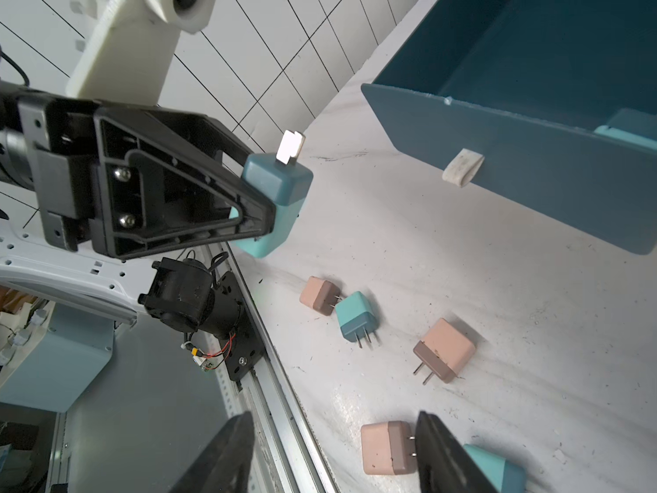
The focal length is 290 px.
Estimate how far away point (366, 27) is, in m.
0.675
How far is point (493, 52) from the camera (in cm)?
24.7
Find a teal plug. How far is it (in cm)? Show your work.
Pixel: (354, 312)
Edges: (340, 328), (373, 312)
Size in the image = √((373 − 340)² + (328 − 312)²) = 37 px
Actual size ≈ 4.5 cm
Distance from the camera = focal length × actual size / size in the image = 290 × 4.5 / 37 = 35.3 cm
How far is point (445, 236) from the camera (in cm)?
37.4
